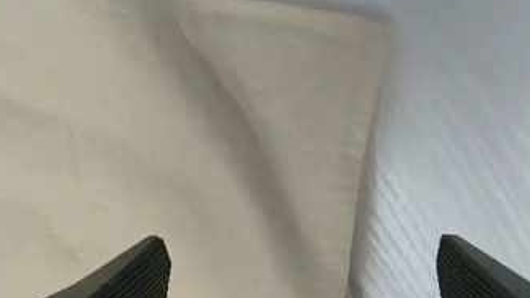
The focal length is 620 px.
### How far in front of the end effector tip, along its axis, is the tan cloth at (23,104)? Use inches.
It's 3.7 in.

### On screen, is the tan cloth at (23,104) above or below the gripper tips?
The tan cloth at (23,104) appears above the gripper tips in the photo.

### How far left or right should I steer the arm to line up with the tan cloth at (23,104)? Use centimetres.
I'd say 10.8 cm left.

